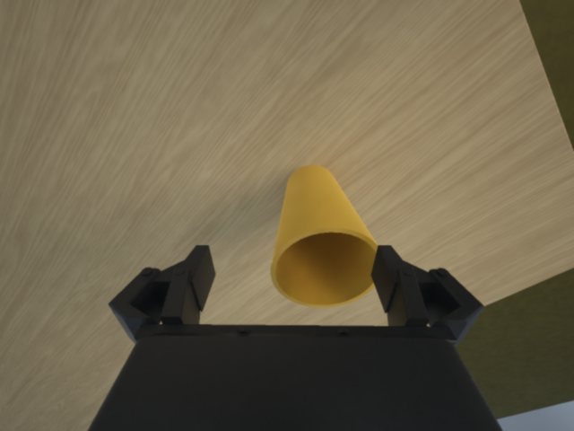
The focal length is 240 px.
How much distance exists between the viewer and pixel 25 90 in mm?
194

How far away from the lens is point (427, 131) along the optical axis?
0.21 m

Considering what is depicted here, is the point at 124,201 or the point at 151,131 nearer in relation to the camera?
the point at 151,131

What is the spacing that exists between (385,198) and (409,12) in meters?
0.15

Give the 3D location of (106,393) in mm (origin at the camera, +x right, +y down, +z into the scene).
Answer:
(-390, 384, 521)

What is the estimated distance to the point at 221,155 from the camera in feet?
0.74

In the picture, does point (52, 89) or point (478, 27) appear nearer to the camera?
point (478, 27)

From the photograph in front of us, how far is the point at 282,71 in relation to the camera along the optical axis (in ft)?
0.61

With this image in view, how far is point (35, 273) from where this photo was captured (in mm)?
312

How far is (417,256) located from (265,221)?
192 mm

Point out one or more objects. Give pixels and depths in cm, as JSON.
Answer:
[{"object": "cup", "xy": [324, 255], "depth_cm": 20.2}]

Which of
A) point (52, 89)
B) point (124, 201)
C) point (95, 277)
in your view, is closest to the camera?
point (52, 89)

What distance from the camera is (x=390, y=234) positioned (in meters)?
0.28

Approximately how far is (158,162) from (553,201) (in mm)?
406

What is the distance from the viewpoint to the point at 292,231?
0.464 feet

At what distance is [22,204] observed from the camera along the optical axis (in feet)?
0.83

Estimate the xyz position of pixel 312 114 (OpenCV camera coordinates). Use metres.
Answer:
(0.022, -0.086, 0.205)

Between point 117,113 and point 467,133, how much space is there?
0.998ft
